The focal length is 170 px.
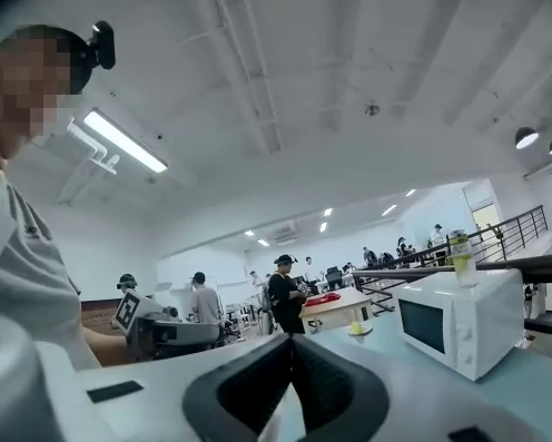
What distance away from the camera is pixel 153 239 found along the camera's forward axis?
3082 mm

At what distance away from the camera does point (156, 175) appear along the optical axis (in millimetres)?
2670

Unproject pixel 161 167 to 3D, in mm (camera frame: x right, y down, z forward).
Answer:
(-1467, -719, 1994)

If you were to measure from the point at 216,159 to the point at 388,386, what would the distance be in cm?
339.1

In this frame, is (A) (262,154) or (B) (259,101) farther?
(A) (262,154)

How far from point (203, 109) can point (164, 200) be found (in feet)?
6.906

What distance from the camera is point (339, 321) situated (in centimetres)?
292.1

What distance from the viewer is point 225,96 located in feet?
6.335

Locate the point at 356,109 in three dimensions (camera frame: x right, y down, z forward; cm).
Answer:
(130.7, -194.9, 248.8)

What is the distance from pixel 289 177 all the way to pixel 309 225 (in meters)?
2.691

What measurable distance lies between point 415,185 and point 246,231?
316.6cm

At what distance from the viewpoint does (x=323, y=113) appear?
8.504ft

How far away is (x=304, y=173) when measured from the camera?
2.847 meters

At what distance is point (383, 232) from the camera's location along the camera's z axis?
513.7cm

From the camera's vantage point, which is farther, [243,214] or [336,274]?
[336,274]

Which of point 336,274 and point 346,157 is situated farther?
point 336,274

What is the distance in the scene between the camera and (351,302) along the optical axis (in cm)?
155.6

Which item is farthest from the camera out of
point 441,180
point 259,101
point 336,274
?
point 336,274

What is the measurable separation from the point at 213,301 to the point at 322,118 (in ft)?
11.530

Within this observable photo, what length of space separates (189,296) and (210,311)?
5.675 ft

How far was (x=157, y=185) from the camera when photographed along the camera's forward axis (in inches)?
113.48

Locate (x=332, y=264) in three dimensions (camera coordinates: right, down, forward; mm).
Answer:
(1798, 1374, 5072)

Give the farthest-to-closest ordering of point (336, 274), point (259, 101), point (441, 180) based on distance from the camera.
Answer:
point (336, 274), point (441, 180), point (259, 101)
